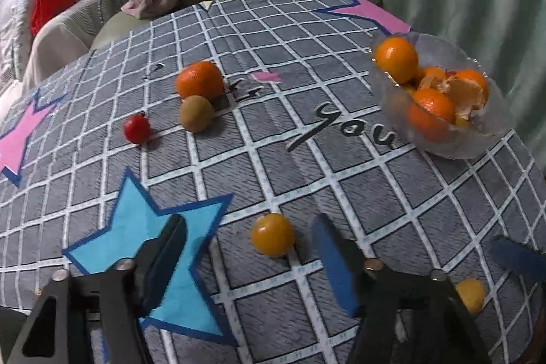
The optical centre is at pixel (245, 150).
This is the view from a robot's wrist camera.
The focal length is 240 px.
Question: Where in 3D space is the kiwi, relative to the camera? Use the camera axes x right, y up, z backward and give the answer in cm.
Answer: -3.7, 3.0, -16.3

